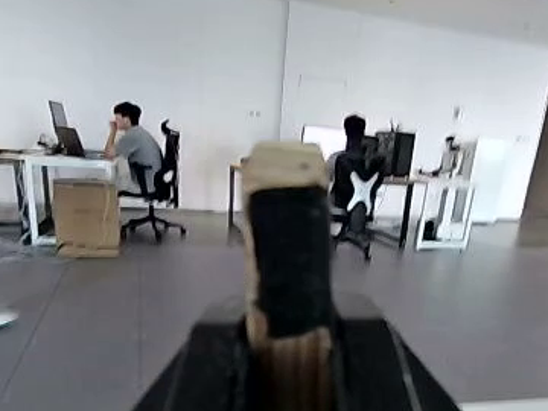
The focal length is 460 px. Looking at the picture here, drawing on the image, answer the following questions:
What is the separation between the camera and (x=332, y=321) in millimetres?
72

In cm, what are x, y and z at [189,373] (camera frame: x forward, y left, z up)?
(6.4, 1.2, -2.4)

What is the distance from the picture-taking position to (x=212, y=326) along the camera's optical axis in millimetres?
73

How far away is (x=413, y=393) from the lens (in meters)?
0.060

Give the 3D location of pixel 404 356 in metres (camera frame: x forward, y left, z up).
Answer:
(0.066, -0.019, -0.022)

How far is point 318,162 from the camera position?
3.00 inches

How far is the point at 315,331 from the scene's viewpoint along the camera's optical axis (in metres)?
0.071

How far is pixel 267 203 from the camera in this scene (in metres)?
0.070

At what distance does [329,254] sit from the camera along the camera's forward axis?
0.073m

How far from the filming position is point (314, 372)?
7.2cm

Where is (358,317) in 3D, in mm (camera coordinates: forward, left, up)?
(73, -14, -18)

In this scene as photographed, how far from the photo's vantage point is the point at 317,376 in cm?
7.2
